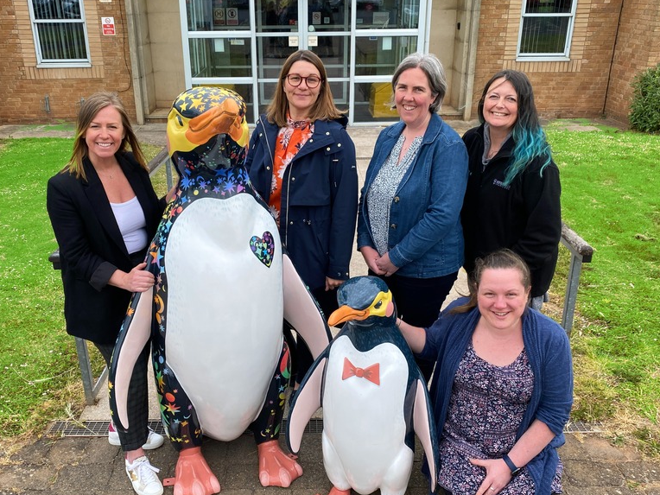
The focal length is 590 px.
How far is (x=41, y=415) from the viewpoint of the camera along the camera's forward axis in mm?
3188

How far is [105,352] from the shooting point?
2.86 metres

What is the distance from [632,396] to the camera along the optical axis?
3.42 meters

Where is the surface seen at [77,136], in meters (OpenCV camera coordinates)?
(-1.07, -0.47, 2.46)

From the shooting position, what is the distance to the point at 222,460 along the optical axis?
2.85 m

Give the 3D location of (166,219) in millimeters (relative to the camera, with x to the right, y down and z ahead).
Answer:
(-634, -107, 2262)

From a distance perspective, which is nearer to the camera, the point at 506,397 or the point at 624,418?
the point at 506,397

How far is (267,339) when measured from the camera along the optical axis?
242 centimetres

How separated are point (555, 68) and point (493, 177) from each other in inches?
340

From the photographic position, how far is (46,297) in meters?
4.52

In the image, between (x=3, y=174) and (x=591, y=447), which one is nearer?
(x=591, y=447)

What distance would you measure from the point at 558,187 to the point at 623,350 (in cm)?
190

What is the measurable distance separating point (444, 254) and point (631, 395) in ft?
5.22

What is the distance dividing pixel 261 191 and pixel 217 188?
24.0 inches

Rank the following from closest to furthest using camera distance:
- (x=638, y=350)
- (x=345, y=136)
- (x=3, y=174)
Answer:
(x=345, y=136)
(x=638, y=350)
(x=3, y=174)

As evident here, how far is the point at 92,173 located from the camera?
2426 millimetres

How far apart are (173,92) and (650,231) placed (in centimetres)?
812

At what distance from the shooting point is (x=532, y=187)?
99.7 inches

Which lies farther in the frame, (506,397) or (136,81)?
(136,81)

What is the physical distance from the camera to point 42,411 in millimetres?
3217

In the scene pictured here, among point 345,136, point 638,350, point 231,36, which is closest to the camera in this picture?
point 345,136

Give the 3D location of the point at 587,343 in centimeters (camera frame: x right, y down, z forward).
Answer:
(171, 63, 399)

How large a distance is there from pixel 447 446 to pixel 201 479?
1.09 meters
